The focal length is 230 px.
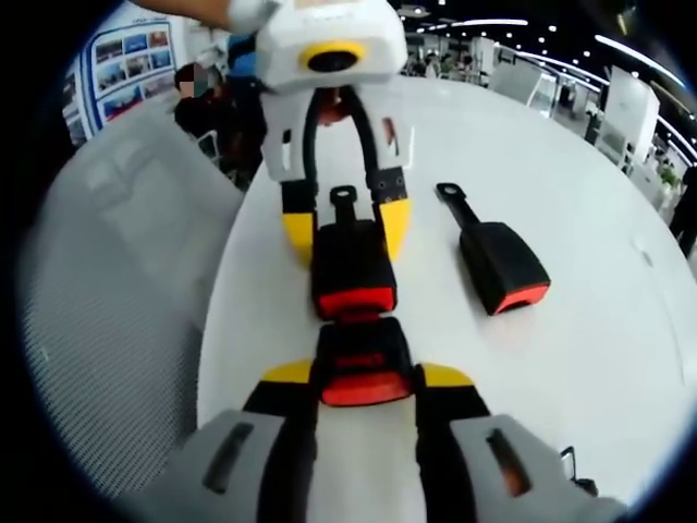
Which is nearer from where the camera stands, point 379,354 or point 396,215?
point 379,354

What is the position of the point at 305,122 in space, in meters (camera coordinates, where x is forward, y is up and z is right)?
(0.120, 0.088, -0.033)

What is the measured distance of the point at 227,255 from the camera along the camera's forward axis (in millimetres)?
196

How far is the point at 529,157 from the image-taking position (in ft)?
1.001

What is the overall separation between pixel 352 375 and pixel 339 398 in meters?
0.014

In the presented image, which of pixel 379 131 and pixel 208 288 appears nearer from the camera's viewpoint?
pixel 379 131

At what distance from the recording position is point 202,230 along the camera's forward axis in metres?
0.200

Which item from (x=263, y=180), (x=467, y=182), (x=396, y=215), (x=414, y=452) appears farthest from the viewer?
(x=263, y=180)

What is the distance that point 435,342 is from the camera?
0.134 m

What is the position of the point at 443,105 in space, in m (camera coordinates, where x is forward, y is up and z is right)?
(0.521, 0.464, 0.246)

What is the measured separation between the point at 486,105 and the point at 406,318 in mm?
857

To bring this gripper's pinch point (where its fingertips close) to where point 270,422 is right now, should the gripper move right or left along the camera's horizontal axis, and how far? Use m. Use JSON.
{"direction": "left", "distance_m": 0.032}

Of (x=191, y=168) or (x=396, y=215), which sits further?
(x=191, y=168)

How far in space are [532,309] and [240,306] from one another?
8.95 inches

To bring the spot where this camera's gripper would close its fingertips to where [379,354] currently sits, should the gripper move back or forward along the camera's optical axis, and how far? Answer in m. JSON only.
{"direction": "back", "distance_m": 0.019}

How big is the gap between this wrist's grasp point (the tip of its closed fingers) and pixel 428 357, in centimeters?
3.9

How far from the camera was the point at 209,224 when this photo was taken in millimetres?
210

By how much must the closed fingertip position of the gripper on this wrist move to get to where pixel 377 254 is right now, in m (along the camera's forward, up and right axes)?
(0.020, 0.068, 0.007)

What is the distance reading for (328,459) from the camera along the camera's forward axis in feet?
0.306

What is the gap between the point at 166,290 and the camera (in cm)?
14.4

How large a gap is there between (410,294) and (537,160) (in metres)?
0.393

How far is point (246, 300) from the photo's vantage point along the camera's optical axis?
0.538 feet

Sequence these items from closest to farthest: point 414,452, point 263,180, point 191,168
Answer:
point 414,452 → point 191,168 → point 263,180

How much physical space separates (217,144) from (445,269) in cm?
165.3

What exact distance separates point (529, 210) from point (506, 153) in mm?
176

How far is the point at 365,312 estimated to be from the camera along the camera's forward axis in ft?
0.440

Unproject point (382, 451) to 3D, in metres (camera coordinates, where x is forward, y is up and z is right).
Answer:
(0.095, -0.104, 0.013)
